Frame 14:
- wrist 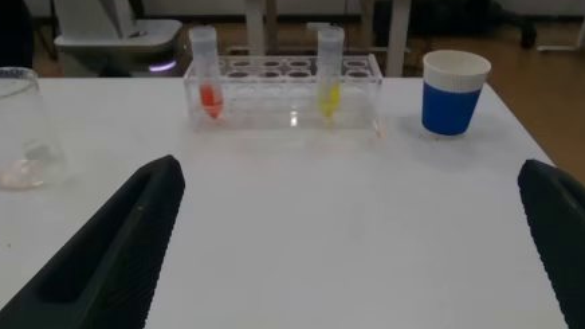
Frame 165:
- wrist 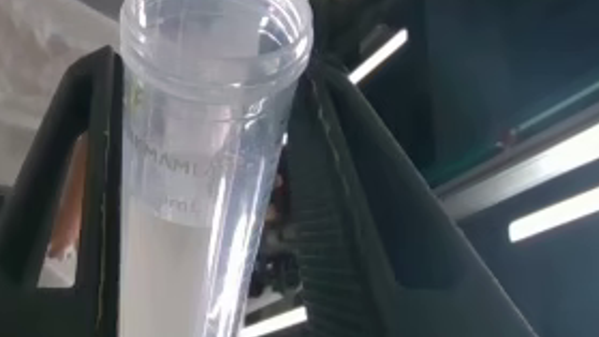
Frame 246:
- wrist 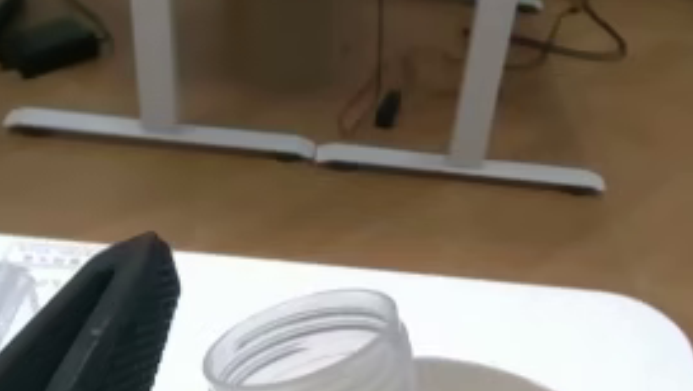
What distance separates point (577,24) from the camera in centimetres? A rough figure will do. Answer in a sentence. The camera sees point (577,24) at a depth of 242 cm.
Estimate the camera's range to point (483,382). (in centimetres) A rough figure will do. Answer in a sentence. The z-distance from the camera to point (483,382) is 15 cm.
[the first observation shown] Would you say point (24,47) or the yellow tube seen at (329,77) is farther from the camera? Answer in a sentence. Between point (24,47) and the yellow tube seen at (329,77), the greater distance from the camera belongs to point (24,47).
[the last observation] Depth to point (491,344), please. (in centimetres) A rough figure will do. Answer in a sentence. The camera's distance to point (491,344) comes out to 28 cm.
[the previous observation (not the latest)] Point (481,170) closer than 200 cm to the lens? no
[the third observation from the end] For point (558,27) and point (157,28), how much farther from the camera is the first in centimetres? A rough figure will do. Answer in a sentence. Taking point (157,28) as the reference, point (558,27) is farther away by 95 cm.
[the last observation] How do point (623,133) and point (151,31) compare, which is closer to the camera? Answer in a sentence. In the depth comparison of point (623,133) and point (151,31), the closer one is point (151,31).
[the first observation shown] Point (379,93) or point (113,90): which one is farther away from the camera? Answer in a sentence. Between point (379,93) and point (113,90), the one lying at greater depth is point (113,90).
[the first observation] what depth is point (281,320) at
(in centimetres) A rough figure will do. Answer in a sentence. The distance between the lens and point (281,320) is 33 cm.
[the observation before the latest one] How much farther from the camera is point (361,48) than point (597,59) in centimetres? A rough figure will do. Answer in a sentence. Measured from the camera, point (361,48) sits behind point (597,59) by 172 cm.
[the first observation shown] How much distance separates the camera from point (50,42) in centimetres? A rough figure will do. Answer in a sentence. The estimated depth of point (50,42) from the camera is 312 cm.
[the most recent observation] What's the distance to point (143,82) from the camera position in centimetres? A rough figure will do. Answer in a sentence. Seen from the camera, point (143,82) lies at a depth of 161 cm.
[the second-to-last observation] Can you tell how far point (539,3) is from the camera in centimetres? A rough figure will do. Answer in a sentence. The z-distance from the camera to point (539,3) is 423 cm.
